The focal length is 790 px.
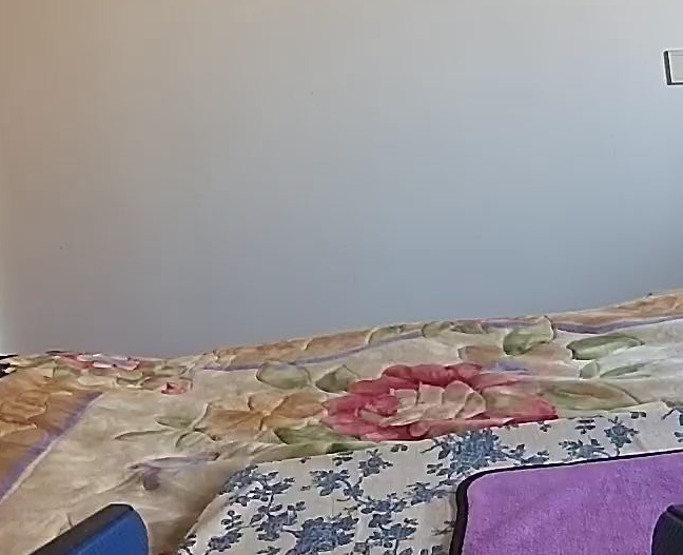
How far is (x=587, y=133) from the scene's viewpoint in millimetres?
1759

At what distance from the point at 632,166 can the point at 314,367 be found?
1.078 metres

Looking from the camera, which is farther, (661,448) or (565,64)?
(565,64)

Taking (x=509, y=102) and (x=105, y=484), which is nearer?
(x=105, y=484)

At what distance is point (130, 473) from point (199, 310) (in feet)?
3.937

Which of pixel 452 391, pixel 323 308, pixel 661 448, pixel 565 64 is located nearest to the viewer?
pixel 661 448

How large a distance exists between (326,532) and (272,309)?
1.377 m

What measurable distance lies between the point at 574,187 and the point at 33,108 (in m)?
1.366

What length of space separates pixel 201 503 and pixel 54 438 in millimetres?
238

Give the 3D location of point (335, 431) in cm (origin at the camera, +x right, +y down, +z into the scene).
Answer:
(-0.7, 16.3, 82.6)

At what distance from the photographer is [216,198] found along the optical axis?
1888mm

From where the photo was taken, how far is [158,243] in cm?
192.5

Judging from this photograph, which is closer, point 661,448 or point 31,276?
point 661,448

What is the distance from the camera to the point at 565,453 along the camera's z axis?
0.640m

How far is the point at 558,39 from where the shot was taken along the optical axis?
1.731 m

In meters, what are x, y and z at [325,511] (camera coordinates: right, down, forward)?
(-0.014, 0.180, 0.590)

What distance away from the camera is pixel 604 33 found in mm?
1715

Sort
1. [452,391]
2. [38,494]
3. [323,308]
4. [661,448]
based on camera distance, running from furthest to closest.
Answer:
[323,308] → [452,391] → [38,494] → [661,448]

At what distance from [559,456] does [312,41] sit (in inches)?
54.54

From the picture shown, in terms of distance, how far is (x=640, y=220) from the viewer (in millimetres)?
1776

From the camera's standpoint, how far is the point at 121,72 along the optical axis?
6.092ft

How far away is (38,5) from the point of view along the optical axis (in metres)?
1.848

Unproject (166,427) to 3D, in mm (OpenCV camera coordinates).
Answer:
(-206, 172, 893)
